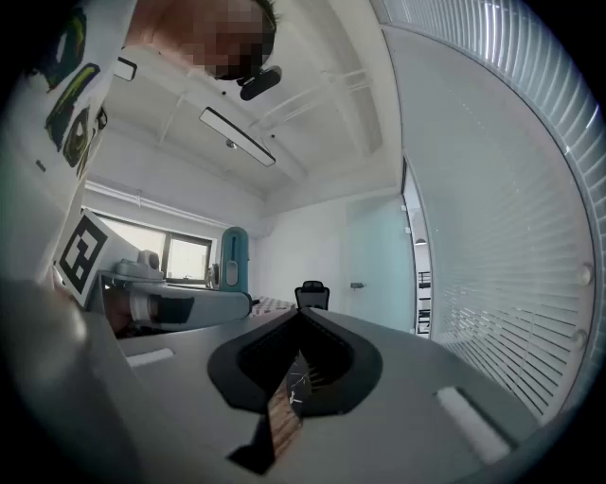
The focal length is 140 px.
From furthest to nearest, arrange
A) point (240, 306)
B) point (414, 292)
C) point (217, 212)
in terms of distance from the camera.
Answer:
point (217, 212)
point (414, 292)
point (240, 306)

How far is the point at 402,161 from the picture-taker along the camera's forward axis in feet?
4.279

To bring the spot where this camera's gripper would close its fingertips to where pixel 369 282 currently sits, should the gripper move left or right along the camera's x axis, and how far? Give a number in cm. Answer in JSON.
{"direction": "right", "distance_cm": 95.9}

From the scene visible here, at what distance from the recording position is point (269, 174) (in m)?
2.973

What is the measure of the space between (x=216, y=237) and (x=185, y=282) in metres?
1.083

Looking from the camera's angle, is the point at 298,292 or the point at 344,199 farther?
the point at 344,199

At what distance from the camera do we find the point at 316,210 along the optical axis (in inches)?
105.10

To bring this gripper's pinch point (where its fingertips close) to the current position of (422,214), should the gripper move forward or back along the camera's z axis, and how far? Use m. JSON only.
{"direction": "forward", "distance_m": 0.875}

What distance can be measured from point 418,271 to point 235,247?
224.2 cm

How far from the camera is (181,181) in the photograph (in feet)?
6.298

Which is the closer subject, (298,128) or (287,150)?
(298,128)

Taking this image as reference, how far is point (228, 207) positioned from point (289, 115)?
2052 millimetres

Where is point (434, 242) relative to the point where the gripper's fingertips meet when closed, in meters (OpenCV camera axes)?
(0.957, -0.027, 0.723)

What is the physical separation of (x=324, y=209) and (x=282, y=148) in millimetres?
1434

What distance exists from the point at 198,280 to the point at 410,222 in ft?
12.676

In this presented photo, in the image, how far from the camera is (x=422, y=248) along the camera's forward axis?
512.9 cm

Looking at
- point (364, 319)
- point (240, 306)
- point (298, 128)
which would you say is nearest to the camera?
point (240, 306)

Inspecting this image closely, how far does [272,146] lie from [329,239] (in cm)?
194.1

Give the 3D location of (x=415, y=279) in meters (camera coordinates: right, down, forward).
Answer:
(1.502, 0.548, 1.605)

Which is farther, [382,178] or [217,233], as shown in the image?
[217,233]

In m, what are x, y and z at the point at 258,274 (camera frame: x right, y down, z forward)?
(-1.042, 0.817, 3.121)

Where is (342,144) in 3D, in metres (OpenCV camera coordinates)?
(0.748, -1.845, 2.432)

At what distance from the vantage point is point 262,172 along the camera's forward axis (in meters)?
2.901

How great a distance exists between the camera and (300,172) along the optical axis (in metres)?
2.952

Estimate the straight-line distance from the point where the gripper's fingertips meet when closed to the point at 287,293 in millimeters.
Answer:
2715

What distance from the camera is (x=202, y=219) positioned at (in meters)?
2.166

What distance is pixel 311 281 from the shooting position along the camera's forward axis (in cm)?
208.6
